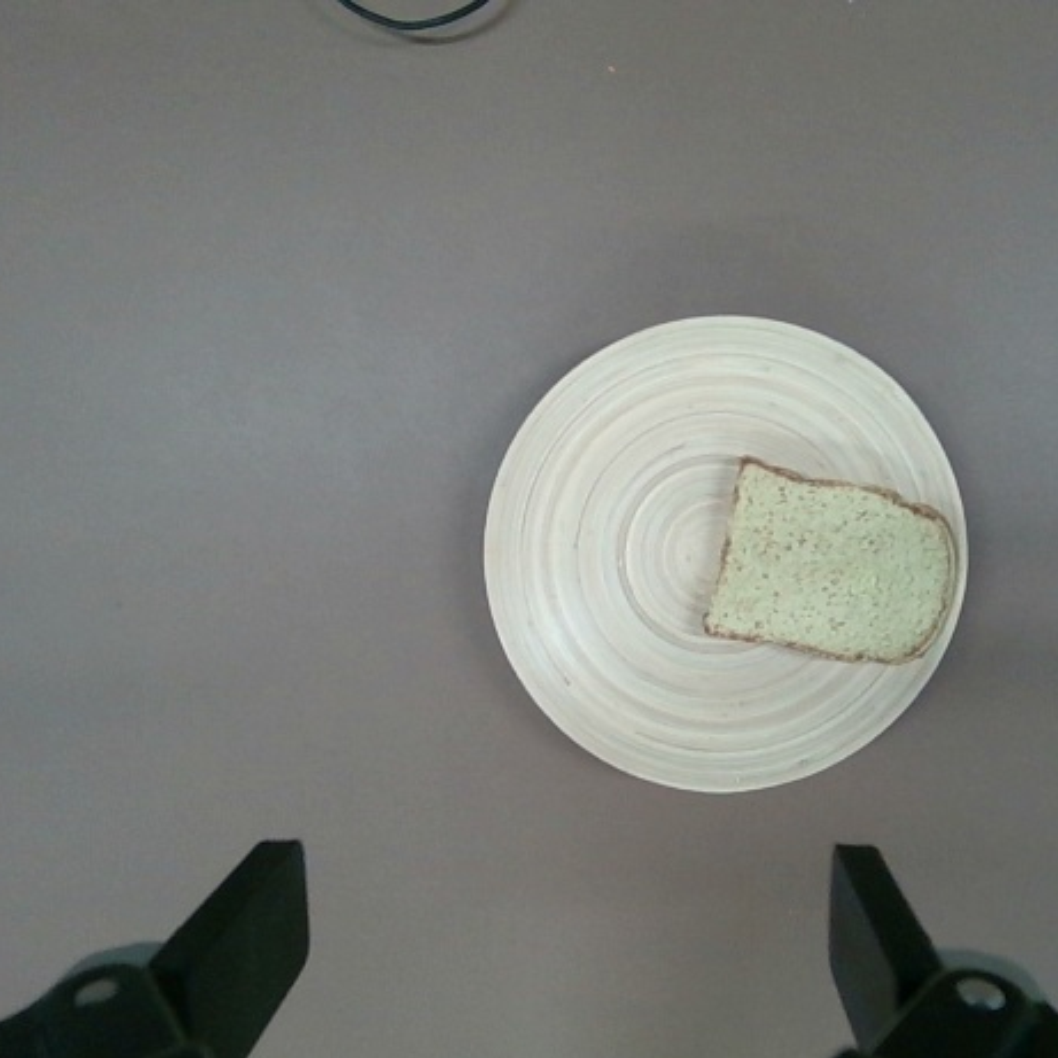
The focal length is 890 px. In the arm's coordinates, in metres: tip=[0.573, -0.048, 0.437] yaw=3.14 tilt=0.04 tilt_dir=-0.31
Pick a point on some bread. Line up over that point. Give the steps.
Bread: at (834, 568)
Going straight down, the gripper lands at: (634, 605)
Gap right in the picture ≈ 0.125 m
Gap up in the picture ≈ 0.026 m
Picture right, in the arm's axes = (cos(yaw), sin(yaw)) = (cos(3.14), sin(3.14)) = (-1.000, 0.002)
Picture up, in the arm's axes = (-sin(yaw), cos(yaw)) = (-0.002, -1.000)
Move = gap right · picture right + gap up · picture up = 0.125 · (-1.000, 0.002) + 0.026 · (-0.002, -1.000) = (-0.125, -0.026) m
Target = tip + move = (0.573, -0.048) + (-0.125, -0.026) = (0.448, -0.074) m
Distance to move = √((-0.125)² + (-0.026)²) = 0.128 m
Already lined up (within 0.02 m)? 0.128 ≥ 0.02, so no
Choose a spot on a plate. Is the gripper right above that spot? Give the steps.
Plate: at (609, 503)
Going straight down, the gripper lands at: (634, 605)
Gap right in the picture ≈ -0.015 m
Gap up in the picture ≈ 0.068 m
Picture right, in the arm's axes = (cos(yaw), sin(yaw)) = (cos(3.14), sin(3.14)) = (-1.000, 0.002)
Picture up, in the arm's axes = (-sin(yaw), cos(yaw)) = (-0.002, -1.000)
Move = gap right · picture right + gap up · picture up = -0.015 · (-1.000, 0.002) + 0.068 · (-0.002, -1.000) = (0.015, -0.068) m
Target = tip + move = (0.573, -0.048) + (0.015, -0.068) = (0.588, -0.116) m
Distance to move = √(0.015² + (-0.068)²) = 0.070 m
Lined up (within 0.02 m)? 0.070 ≥ 0.02, so no
